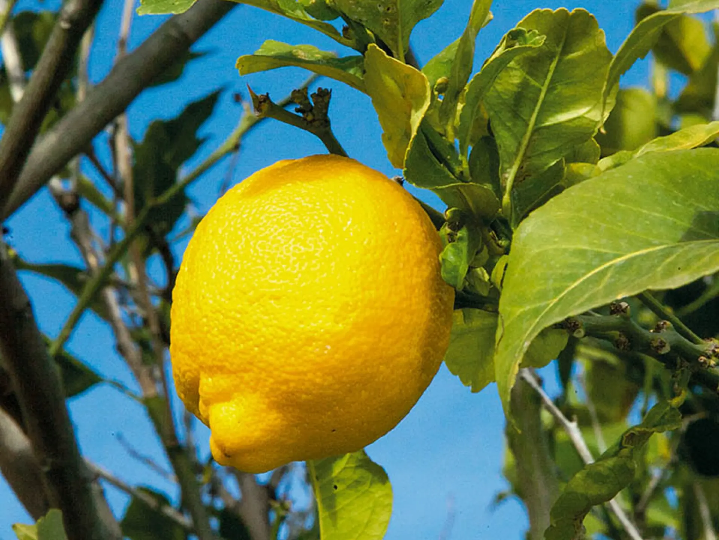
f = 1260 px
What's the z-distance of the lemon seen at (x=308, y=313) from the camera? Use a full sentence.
From the lens, the lemon seen at (x=308, y=313) is about 330 mm away.
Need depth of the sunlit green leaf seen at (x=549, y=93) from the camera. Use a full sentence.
From the lens, the sunlit green leaf seen at (x=549, y=93) is about 348 mm away.
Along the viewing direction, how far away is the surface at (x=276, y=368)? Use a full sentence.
Relative to the camera, the surface at (x=276, y=368) sits at a depth of 334 mm.
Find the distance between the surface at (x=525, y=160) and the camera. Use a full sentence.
Measured from the camera, the surface at (x=525, y=160) is 349 mm away.
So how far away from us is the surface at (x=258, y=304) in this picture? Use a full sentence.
The surface at (x=258, y=304) sits 333 mm from the camera.
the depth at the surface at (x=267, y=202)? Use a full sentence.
The surface at (x=267, y=202) sits 348 mm from the camera.
